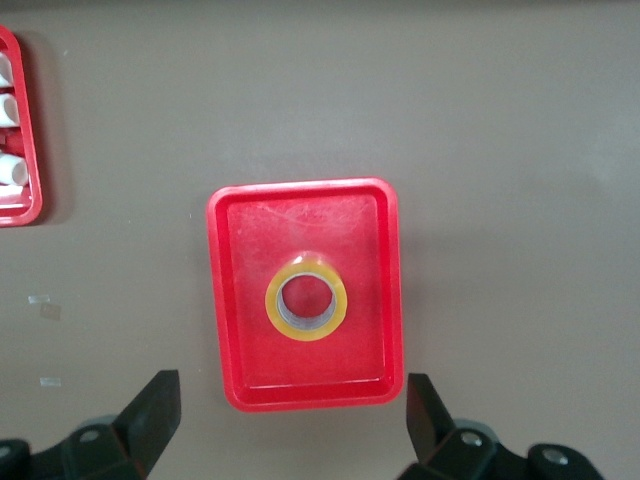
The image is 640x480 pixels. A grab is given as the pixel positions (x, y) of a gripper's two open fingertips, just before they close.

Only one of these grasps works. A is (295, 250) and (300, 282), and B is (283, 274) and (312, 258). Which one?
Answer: A

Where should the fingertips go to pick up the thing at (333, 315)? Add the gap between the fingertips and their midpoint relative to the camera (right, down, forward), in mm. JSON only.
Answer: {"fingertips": [[261, 291], [290, 294]], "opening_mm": 41, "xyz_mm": [-67, 74, 555]}

